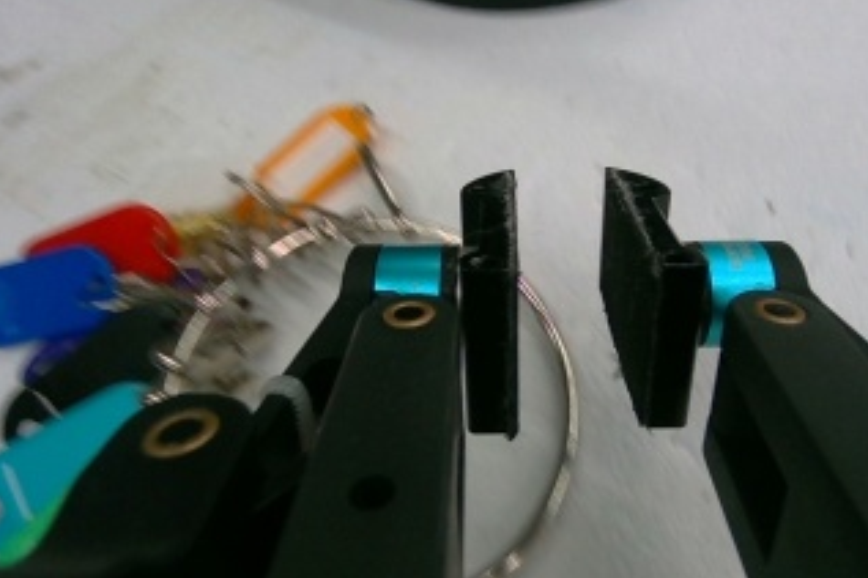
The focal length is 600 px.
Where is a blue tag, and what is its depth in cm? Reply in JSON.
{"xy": [34, 297], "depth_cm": 14.3}
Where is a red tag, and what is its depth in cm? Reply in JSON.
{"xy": [130, 234], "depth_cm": 15.3}
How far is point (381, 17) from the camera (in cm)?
21.6
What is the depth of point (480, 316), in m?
0.086
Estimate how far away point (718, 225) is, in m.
0.151
